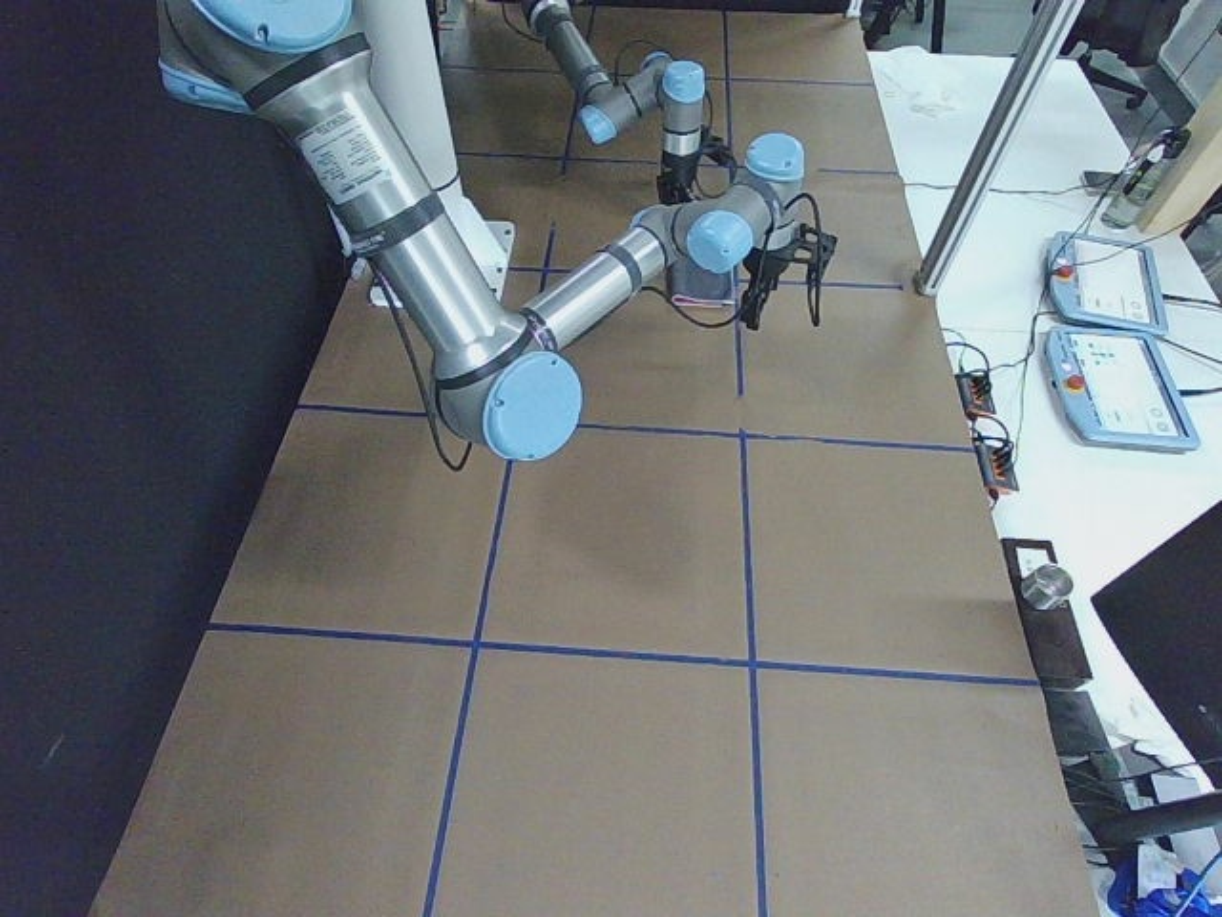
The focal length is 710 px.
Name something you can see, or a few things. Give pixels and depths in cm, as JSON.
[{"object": "aluminium frame post", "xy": [1043, 35], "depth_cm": 102.5}, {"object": "black tray block", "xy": [1053, 639], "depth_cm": 106.6}, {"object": "black monitor", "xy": [1165, 614], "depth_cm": 88.3}, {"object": "orange black connector box", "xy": [974, 386], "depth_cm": 138.3}, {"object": "metal cup", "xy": [1043, 587], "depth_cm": 108.4}]
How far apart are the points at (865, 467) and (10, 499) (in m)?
1.168
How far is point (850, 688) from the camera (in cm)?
98.9
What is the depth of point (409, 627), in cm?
103.7
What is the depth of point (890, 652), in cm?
102.0
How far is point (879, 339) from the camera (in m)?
1.374
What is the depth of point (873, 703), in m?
0.977
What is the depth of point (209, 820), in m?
0.893
